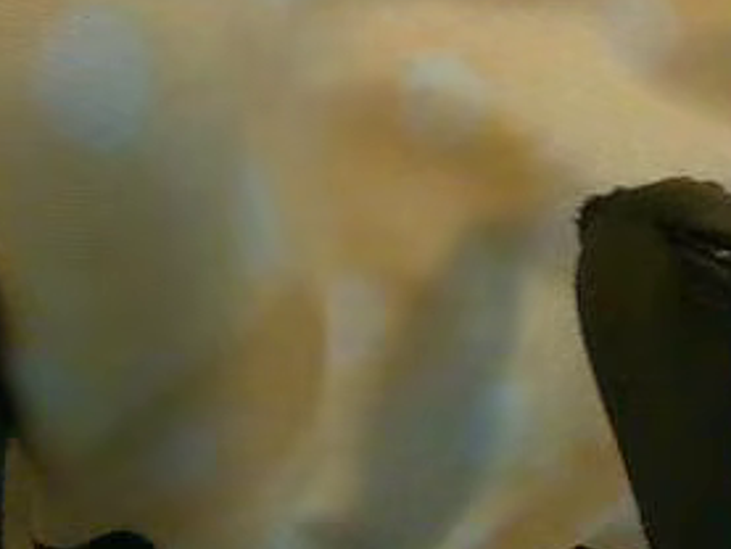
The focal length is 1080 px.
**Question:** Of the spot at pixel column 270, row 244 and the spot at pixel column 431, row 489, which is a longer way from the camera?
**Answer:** the spot at pixel column 431, row 489

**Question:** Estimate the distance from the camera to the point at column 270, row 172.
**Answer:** roughly 0.096 m

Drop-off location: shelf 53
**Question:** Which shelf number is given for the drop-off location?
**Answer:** The drop-off location is shelf 53.

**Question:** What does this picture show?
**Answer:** It is a very blurry close-up of a pale, patchy surface, with a dark shape coming in from the right edge.

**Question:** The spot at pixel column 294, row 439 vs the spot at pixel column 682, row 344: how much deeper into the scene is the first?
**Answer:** roughly 0.025 m

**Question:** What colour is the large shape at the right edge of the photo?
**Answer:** It is a very dark brown, close to black.

